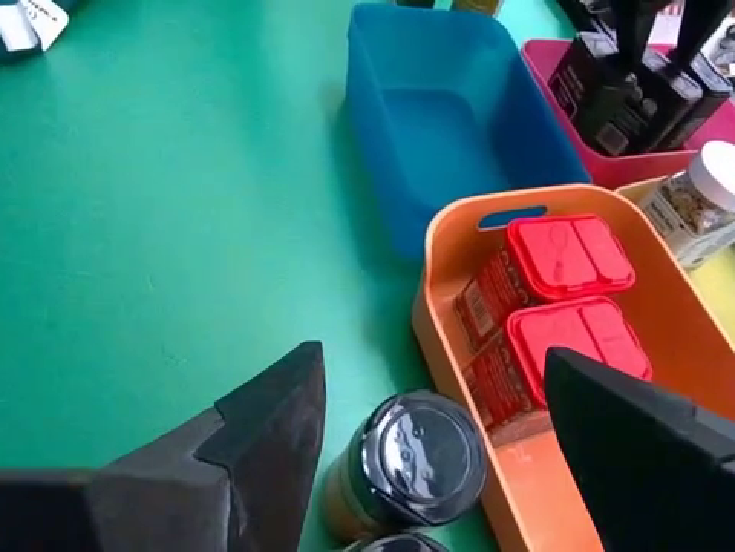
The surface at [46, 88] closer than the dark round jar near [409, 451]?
no

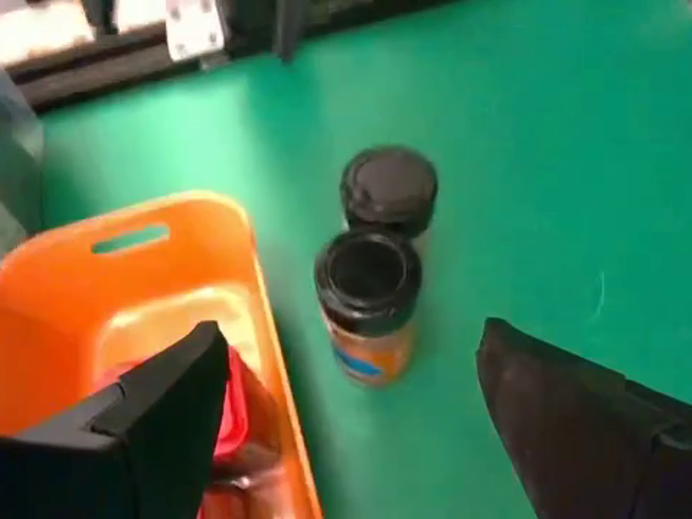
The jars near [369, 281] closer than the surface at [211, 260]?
yes

